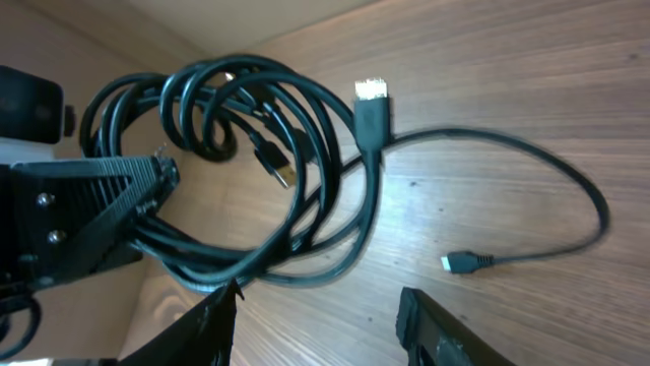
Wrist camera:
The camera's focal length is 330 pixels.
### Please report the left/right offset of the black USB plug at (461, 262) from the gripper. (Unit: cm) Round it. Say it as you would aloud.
Thirteen centimetres right

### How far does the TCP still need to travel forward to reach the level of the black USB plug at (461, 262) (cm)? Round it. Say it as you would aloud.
Eighteen centimetres

